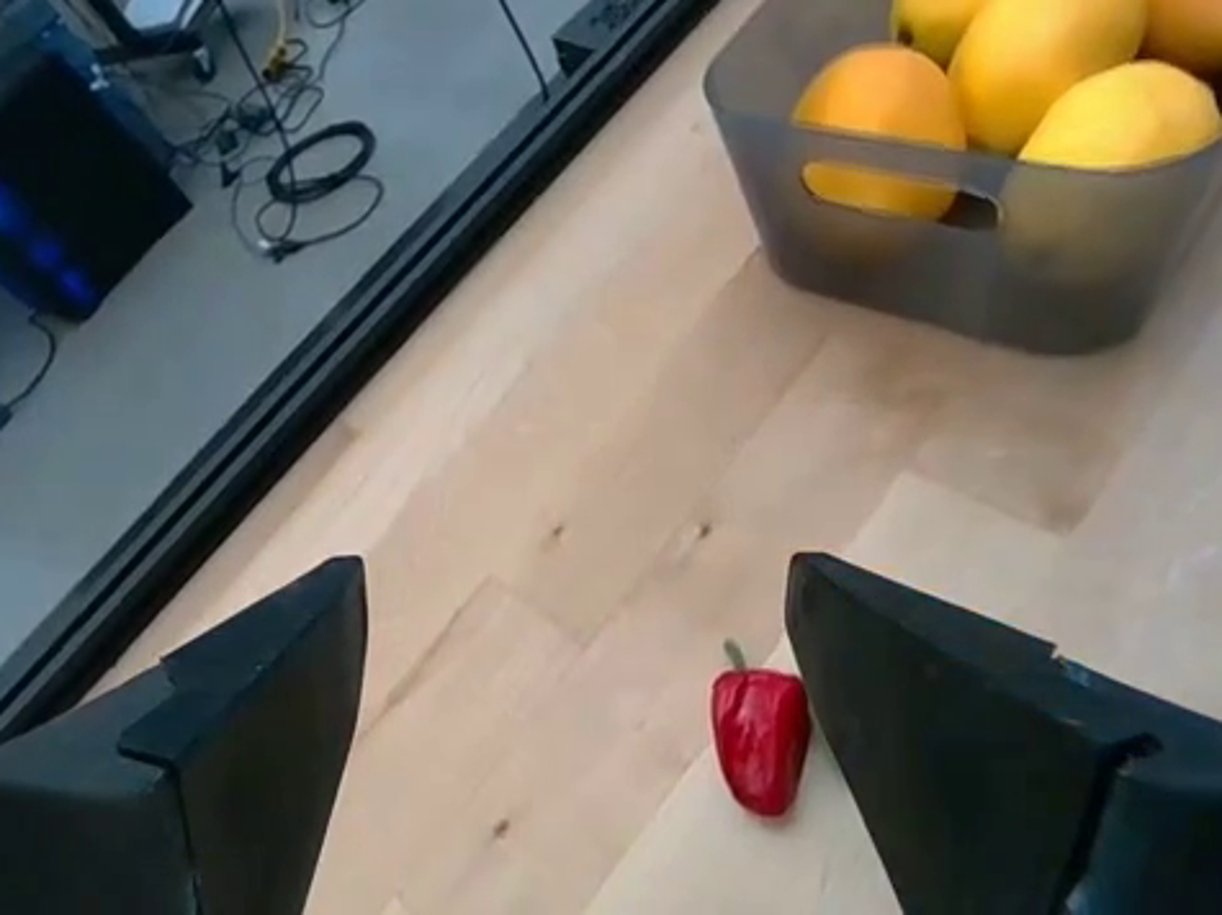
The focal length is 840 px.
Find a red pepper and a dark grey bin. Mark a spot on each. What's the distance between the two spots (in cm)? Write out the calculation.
Red pepper: at (757, 700), depth ≈ 21.5 cm
Dark grey bin: at (1038, 271), depth ≈ 23.1 cm
Offset in the image plane ≈ 14.2 cm
Depth offset = 23.1 - 21.5 = 1.6 cm
Distance = √(offset in the image plane² + depth offset²) = √(14.2² + 1.6²) = 14.3 cm
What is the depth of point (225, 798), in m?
0.068
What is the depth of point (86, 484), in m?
1.776
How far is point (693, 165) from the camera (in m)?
0.366
